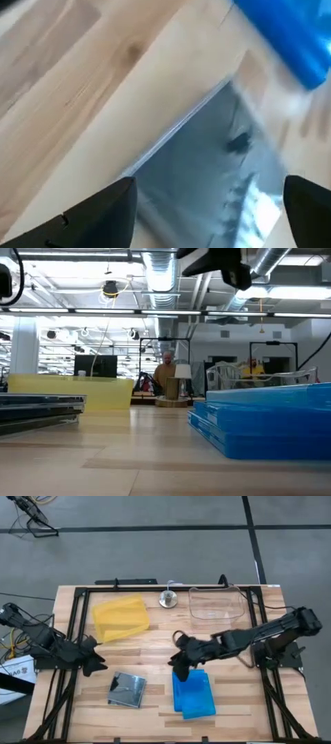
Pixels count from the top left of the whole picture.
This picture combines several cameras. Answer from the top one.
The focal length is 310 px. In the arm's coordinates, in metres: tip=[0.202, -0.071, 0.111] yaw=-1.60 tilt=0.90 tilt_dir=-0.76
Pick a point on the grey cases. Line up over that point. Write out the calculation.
Grey cases: pixel (211, 191)
Where the gripper would land: (78, 206)
Gap right in the image ≈ 0.115 m
Gap up in the image ≈ 0.016 m
Image right, in the arm's axes = (cos(yaw), sin(yaw)) = (cos(-1.60), sin(-1.60)) = (-0.029, -1.000)
Image up, in the arm's axes = (-sin(yaw), cos(yaw)) = (1.000, -0.029)
Move = gap right · image right + gap up · image up = 0.115 · (-0.029, -1.000) + 0.016 · (1.000, -0.029) = (0.013, -0.115) m
New position = tip + move = (0.202, -0.071) + (0.013, -0.115) = (0.215, -0.186) m
Distance to move = √(0.013² + (-0.115)²) = 0.116 m
Lined up to begin with (within 0.02 m)? 0.116 ≥ 0.02, so no
